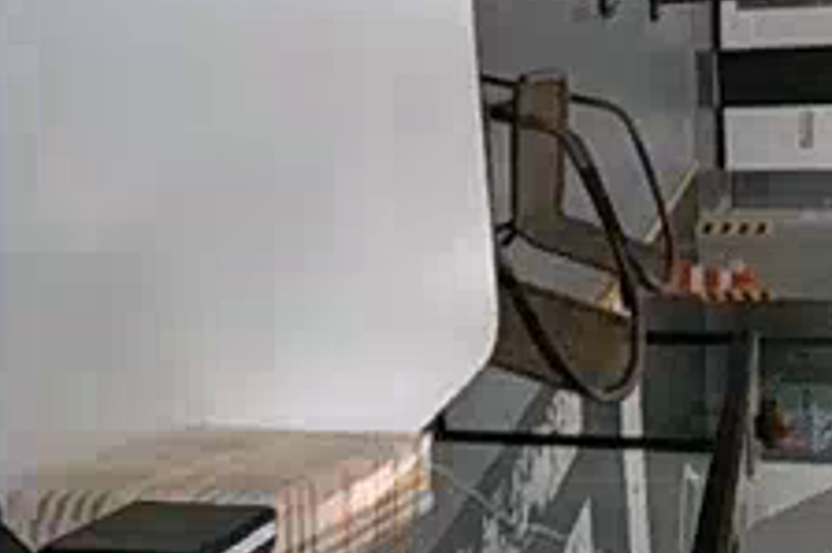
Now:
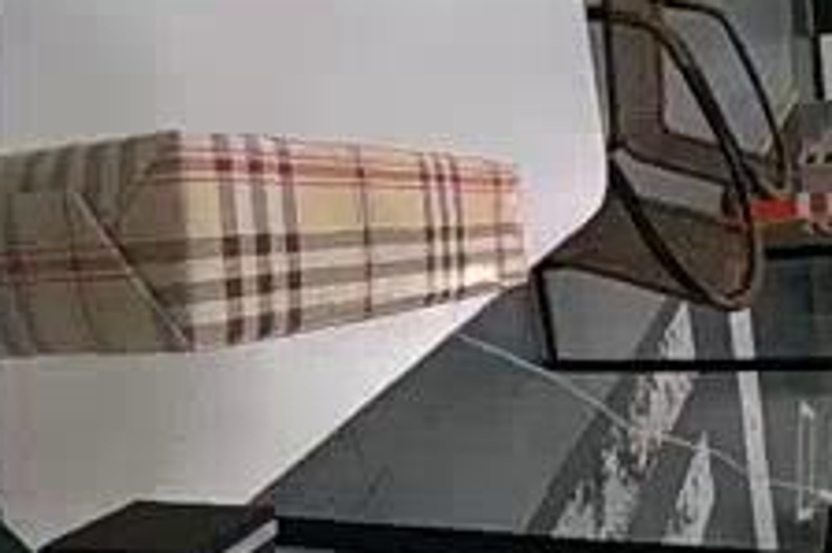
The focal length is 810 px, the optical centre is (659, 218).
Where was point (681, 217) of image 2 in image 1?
[570, 307]
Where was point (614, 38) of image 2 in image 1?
[520, 139]
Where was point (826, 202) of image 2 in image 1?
[719, 277]
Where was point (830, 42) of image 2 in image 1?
[733, 116]
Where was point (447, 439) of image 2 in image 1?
hidden
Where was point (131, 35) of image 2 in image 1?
[166, 322]
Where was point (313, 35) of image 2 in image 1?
[279, 284]
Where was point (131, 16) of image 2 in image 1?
[167, 309]
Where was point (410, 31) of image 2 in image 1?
[347, 258]
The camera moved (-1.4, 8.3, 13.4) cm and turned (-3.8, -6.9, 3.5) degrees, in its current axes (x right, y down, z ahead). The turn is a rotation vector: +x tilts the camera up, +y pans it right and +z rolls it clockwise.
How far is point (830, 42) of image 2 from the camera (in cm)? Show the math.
In image 1: (733, 116)
Lens distortion: small
With the camera's turn undone = (733, 116) rotated by (3.8, 6.9, -3.5) degrees = (826, 51)
Shift in y = 51 - 42 = 9 px, too small to triangulate
Depth ≈ 1020.7 cm
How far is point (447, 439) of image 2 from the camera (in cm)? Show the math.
In image 1: hidden, so can't triangulate
Depth ≈ 207.7 cm
